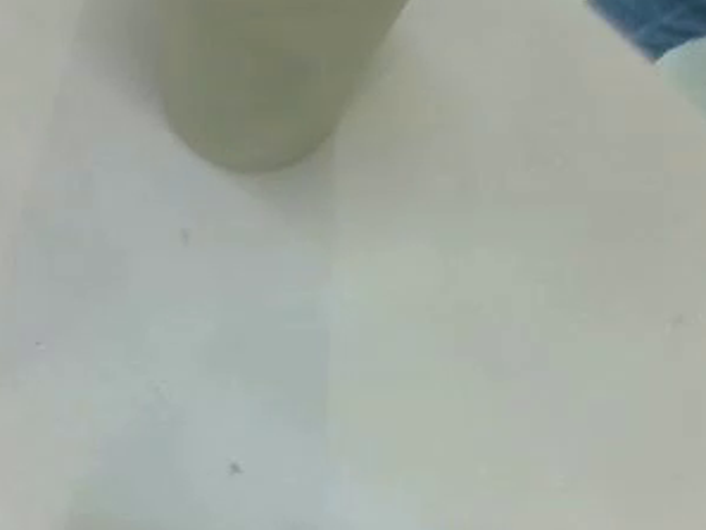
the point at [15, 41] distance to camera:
30.7 centimetres
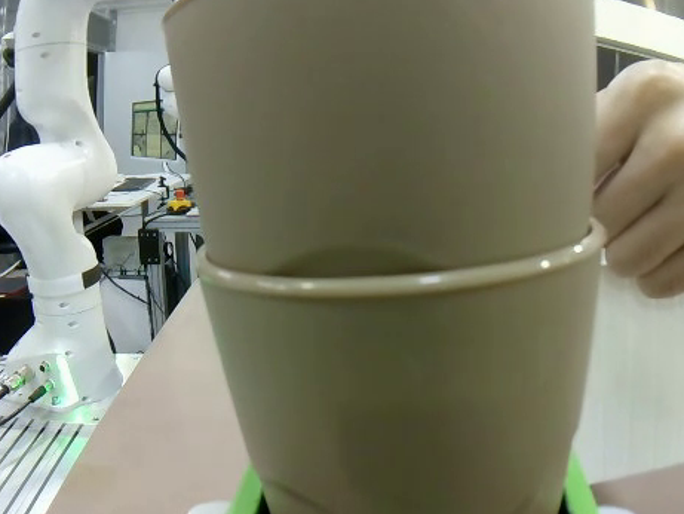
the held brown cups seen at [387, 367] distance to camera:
6.9 centimetres
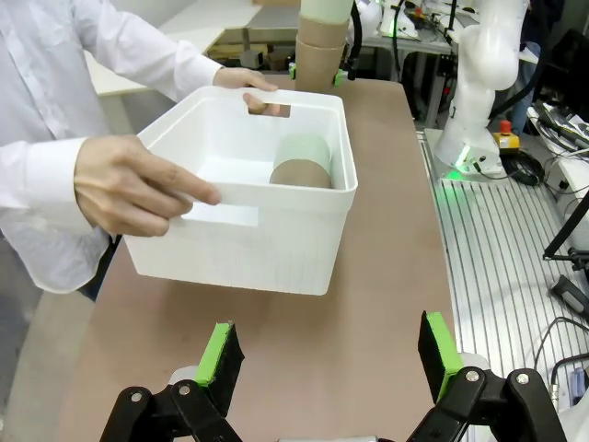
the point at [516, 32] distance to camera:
54.5 centimetres
